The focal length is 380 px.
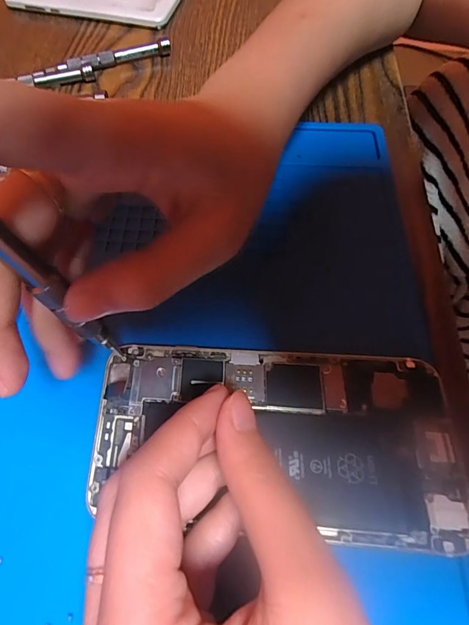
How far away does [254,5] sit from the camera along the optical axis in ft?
0.93

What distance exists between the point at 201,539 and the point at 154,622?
4.9 cm

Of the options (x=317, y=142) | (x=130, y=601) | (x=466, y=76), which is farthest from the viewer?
(x=466, y=76)

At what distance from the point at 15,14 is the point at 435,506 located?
0.42 metres

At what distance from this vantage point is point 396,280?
19.6cm

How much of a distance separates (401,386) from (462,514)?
0.145 ft

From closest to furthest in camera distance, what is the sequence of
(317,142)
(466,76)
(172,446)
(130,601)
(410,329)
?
(130,601)
(172,446)
(410,329)
(317,142)
(466,76)

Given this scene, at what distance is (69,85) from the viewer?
0.23 m

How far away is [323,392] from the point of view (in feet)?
0.54

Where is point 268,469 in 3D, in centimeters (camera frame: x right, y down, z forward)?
(0.9, 4.4, 11.8)

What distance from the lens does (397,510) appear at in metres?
0.15

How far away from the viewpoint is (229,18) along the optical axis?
0.27m

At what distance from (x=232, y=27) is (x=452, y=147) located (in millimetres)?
188

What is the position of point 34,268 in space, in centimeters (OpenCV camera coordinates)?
(-5.6, -1.2, 9.8)

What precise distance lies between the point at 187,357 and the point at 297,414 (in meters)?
0.05

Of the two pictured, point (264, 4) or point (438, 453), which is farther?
point (264, 4)

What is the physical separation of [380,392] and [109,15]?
1.037 ft

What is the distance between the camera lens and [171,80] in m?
0.24

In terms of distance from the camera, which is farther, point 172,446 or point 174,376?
point 174,376

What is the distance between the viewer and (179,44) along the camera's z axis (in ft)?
0.85

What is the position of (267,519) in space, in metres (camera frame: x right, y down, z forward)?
(0.008, 0.054, 0.110)

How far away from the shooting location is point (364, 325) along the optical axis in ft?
0.61

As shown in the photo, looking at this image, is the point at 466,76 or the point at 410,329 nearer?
the point at 410,329
